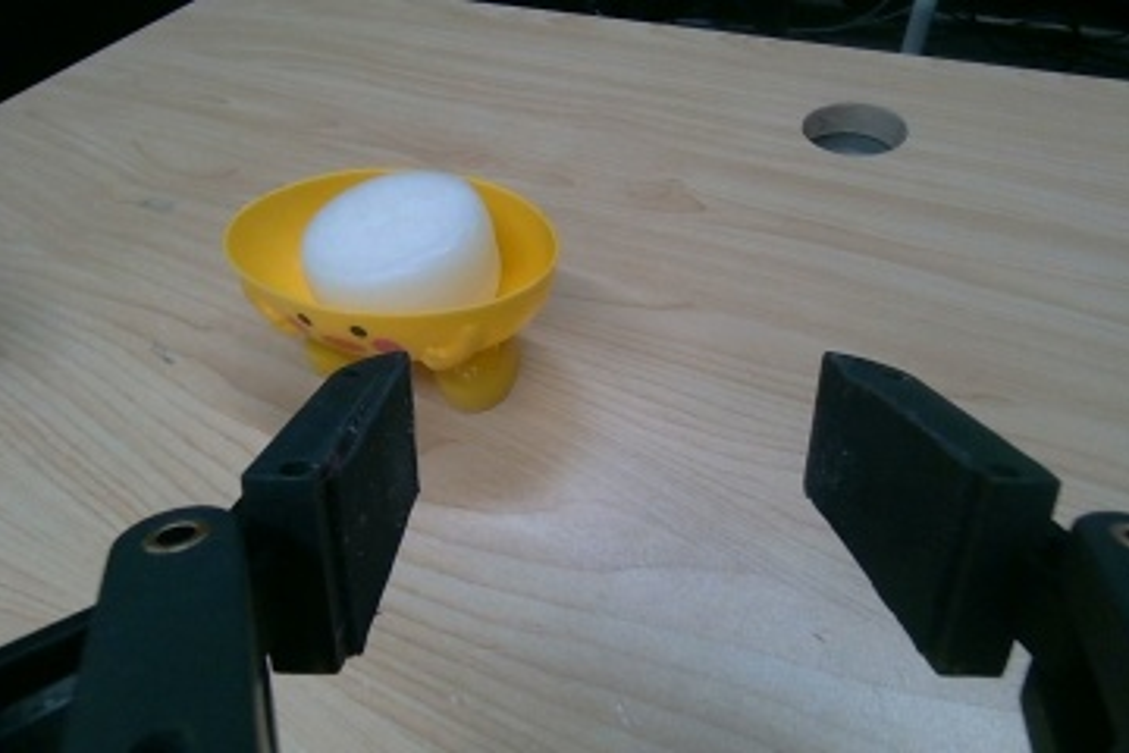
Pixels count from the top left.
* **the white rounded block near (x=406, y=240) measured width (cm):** 6.3
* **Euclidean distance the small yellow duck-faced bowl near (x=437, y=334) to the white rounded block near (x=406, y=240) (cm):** 3.2
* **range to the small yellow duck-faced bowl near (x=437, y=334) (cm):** 21.2
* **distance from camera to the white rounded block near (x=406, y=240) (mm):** 216
